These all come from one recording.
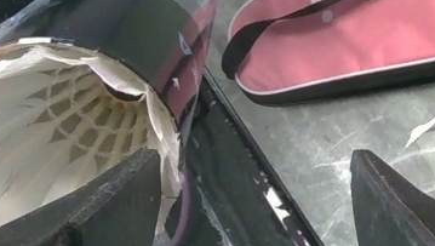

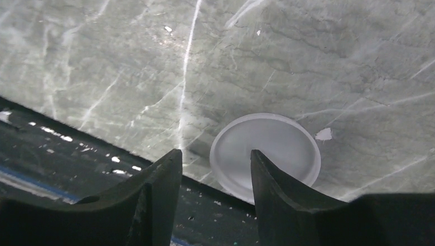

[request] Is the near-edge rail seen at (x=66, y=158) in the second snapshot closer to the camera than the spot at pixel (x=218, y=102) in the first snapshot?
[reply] yes
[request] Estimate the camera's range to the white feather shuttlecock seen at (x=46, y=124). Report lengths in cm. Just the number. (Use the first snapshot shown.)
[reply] 16.1
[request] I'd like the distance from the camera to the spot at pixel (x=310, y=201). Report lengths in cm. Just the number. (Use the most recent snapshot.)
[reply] 6.9
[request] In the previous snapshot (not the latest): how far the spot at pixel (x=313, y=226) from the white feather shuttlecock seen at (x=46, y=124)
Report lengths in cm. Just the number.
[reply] 30.4
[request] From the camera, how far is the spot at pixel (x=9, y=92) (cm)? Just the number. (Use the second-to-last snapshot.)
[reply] 15.0
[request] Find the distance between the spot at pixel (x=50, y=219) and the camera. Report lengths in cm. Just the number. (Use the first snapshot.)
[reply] 9.7
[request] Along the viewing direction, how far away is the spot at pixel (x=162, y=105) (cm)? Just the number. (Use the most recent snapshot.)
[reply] 14.8
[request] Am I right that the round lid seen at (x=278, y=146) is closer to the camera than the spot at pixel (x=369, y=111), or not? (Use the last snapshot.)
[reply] no
